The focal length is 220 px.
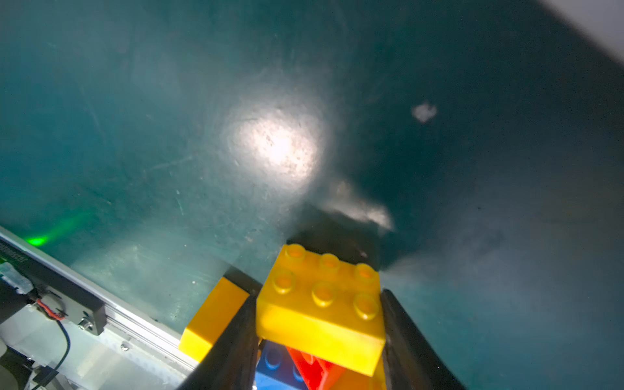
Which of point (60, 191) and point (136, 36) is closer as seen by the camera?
point (136, 36)

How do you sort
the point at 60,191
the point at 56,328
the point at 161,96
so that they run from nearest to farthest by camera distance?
the point at 161,96 → the point at 60,191 → the point at 56,328

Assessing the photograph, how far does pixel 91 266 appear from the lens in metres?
0.189

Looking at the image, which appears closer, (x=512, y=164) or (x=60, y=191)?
(x=512, y=164)

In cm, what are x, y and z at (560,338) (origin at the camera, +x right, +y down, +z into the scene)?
(10.8, 6.5, 9.6)

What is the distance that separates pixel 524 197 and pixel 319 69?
0.261ft

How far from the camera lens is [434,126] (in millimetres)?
70

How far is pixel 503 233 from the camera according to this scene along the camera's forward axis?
0.081m

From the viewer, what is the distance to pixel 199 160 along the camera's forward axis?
4.03 inches

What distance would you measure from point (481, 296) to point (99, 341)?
16.20 inches

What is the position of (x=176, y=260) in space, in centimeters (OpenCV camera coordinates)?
(-9.3, 5.1, 14.9)

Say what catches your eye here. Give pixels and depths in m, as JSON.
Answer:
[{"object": "yellow lego", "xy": [321, 304], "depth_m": 0.084}]

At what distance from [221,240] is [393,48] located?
0.390ft

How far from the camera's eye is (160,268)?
0.159 meters

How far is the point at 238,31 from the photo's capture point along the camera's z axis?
7.3cm

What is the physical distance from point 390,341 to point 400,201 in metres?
0.047

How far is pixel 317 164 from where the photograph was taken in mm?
88

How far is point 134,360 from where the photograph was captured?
0.899 feet
